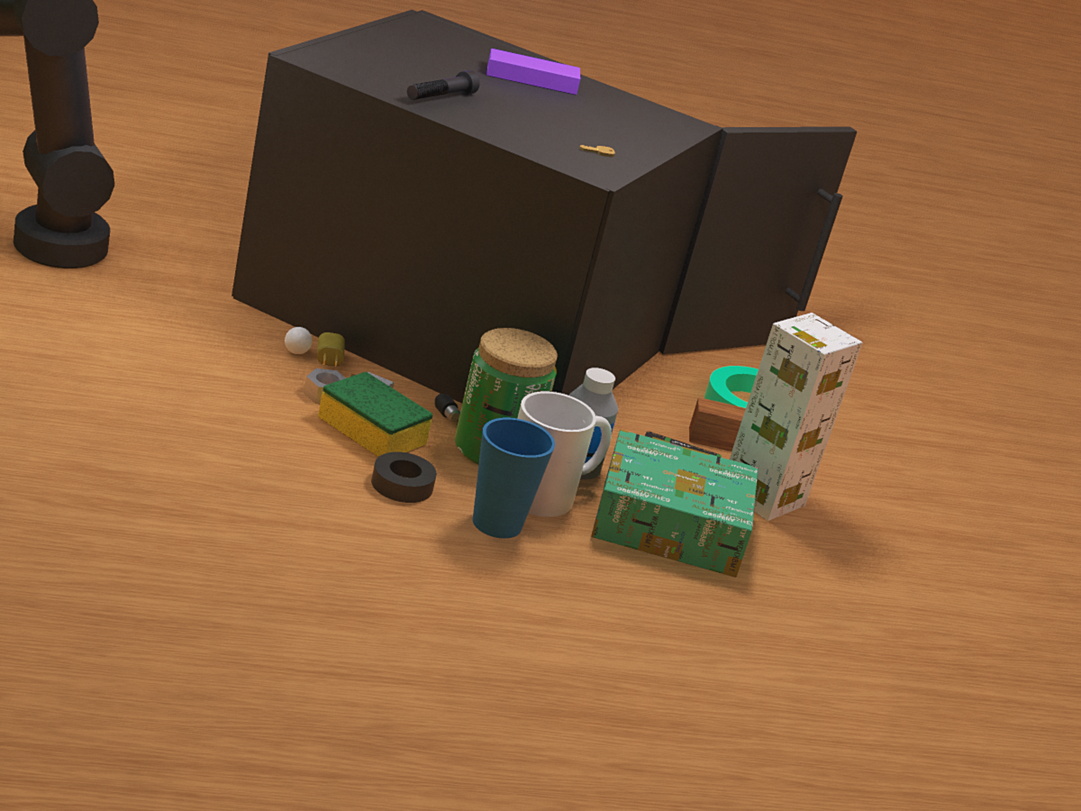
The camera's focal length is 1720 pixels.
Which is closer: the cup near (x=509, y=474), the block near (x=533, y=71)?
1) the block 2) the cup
2) the cup
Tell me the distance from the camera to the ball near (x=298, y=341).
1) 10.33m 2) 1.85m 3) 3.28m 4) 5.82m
2) 1.85m
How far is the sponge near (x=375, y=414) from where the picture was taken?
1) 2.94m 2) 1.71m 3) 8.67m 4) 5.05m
2) 1.71m
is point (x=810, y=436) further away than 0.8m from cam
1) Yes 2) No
1) Yes
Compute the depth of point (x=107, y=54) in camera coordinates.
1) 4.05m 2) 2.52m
2) 2.52m
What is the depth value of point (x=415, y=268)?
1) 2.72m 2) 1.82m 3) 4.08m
2) 1.82m
